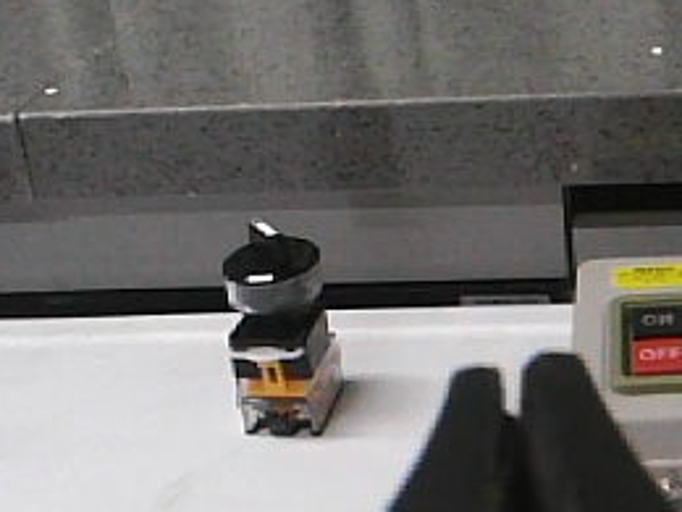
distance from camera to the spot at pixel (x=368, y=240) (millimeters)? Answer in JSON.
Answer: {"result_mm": 555}
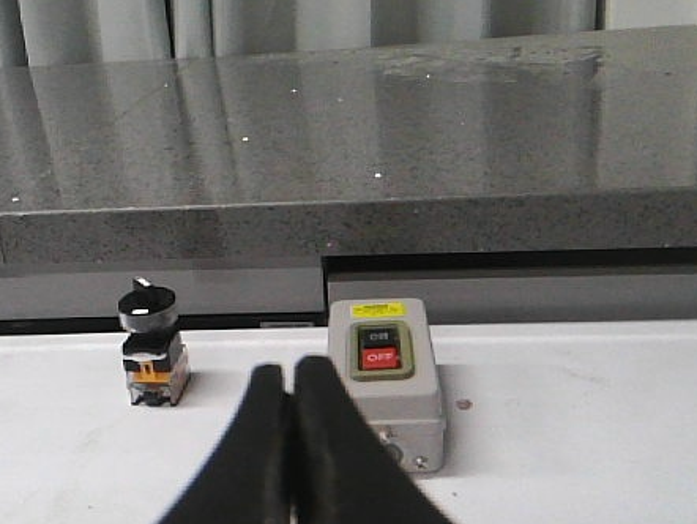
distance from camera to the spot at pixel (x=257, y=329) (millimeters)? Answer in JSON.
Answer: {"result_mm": 560}
